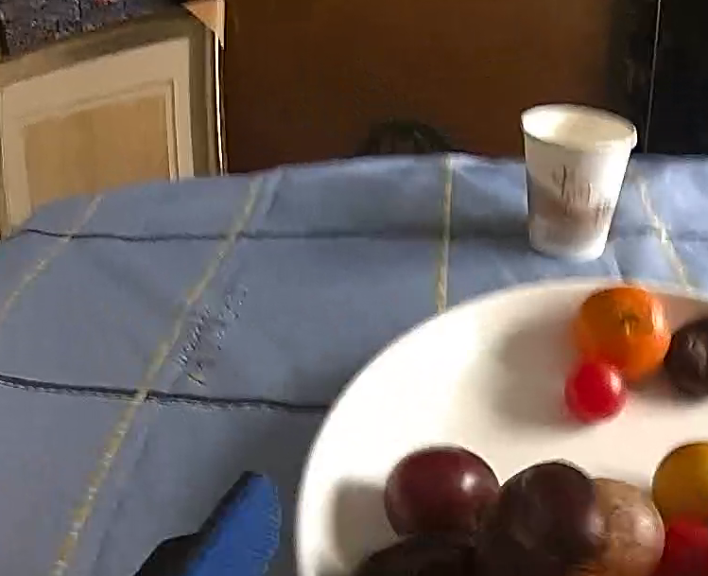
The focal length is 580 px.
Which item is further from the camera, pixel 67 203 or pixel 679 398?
pixel 67 203

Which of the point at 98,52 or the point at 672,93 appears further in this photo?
the point at 98,52

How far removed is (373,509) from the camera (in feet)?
0.672

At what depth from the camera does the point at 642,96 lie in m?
1.055

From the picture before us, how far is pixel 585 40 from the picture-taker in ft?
3.387

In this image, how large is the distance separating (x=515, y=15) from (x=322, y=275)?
910mm

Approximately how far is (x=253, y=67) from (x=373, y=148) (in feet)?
1.022

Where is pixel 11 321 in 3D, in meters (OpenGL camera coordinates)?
(-0.250, -0.019, -0.366)

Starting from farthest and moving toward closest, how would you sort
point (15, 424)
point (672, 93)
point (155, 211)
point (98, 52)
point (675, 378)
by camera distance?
1. point (98, 52)
2. point (672, 93)
3. point (155, 211)
4. point (15, 424)
5. point (675, 378)

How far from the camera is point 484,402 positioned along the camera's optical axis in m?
0.250

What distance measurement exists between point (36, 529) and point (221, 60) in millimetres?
1065

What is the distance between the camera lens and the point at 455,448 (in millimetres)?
193

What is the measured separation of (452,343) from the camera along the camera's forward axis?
0.259m

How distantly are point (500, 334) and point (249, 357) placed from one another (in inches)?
5.34

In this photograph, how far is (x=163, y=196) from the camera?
1.642 feet

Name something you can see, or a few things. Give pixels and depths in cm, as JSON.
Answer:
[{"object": "dark fruit", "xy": [543, 532], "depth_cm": 13.8}]

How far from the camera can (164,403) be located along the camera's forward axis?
0.952 feet

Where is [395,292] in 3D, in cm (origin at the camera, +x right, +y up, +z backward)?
(2.5, -0.3, -34.9)
